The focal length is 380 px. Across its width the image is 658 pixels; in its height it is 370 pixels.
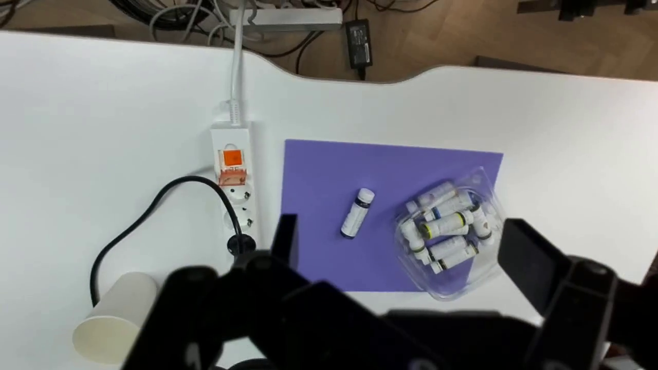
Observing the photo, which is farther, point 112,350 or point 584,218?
point 584,218

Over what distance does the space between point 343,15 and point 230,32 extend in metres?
0.356

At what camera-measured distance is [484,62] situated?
48.02 inches

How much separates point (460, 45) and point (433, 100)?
865 millimetres

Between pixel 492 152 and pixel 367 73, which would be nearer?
pixel 492 152

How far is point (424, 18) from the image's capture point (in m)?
1.212

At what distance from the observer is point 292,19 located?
3.611 ft

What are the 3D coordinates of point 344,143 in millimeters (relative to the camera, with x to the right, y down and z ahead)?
(20, -60, 530)

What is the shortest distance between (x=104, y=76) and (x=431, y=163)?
44.6 centimetres

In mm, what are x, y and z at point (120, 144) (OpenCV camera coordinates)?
(-273, -55, 490)

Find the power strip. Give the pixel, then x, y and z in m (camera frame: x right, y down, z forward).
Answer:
(242, 203), at (-0.120, 0.024, 0.518)

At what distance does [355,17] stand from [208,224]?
0.902 m

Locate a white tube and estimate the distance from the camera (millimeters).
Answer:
(359,213), 558 millimeters

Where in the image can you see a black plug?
(244, 243)

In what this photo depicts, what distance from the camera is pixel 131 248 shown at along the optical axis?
21.91 inches

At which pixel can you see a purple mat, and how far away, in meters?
(329, 174), 0.547 meters

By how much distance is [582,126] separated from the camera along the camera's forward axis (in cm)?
56.9

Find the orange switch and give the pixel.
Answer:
(233,158)

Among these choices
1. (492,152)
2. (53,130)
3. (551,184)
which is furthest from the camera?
(551,184)

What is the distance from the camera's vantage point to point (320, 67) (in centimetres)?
127.0

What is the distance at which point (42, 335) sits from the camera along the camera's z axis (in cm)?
59.9

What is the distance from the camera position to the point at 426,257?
0.603 m
